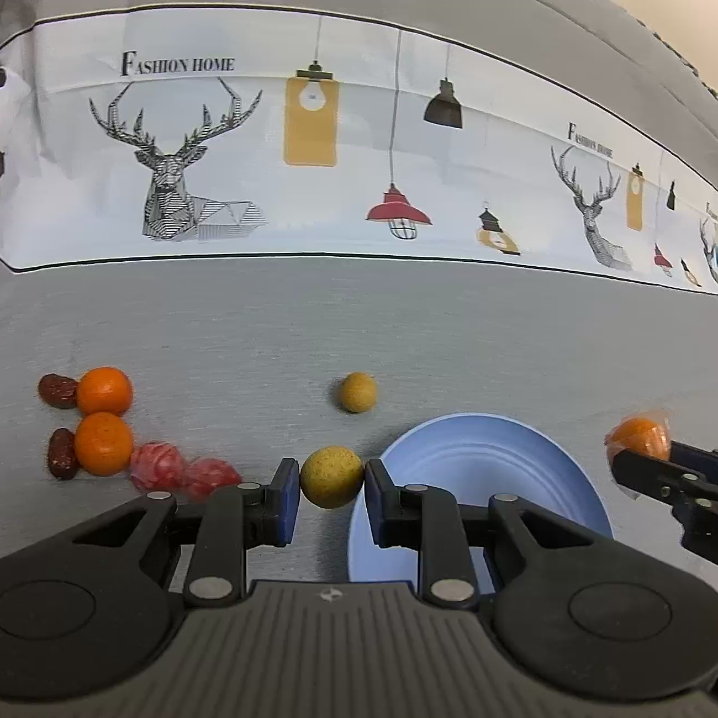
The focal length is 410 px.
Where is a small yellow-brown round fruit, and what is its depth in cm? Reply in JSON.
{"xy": [331, 476], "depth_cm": 14.2}
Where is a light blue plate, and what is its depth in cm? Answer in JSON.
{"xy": [479, 464], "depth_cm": 27.3}
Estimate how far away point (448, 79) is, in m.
0.411
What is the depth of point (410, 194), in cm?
45.5
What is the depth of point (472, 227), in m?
0.475
